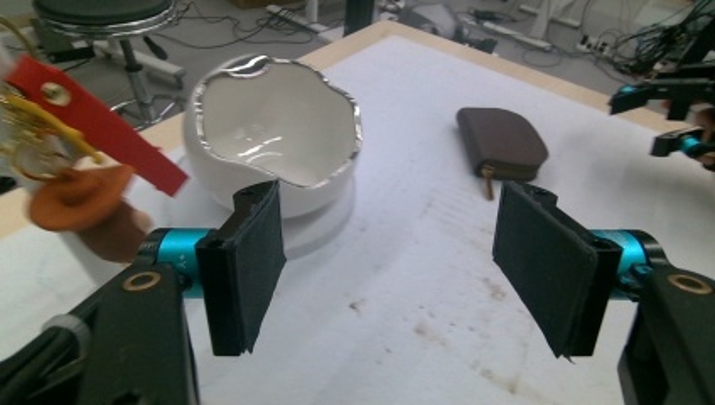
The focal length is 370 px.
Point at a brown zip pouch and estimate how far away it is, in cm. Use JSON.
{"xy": [508, 154], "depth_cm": 38.5}
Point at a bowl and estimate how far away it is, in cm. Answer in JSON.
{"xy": [272, 122], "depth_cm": 33.0}
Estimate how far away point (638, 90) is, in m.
0.395
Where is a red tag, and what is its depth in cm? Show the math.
Location: (85, 113)
Edges: (87, 141), (109, 110)
Apparent span = √((109 − 87)² + (141 − 110)²) = 38 px
Physical span ≈ 1.8 cm
Distance from the camera = focal length × physical span / apparent span = 370 × 1.8 / 38 = 17.5 cm
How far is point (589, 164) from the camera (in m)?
0.438
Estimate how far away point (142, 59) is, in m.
1.595
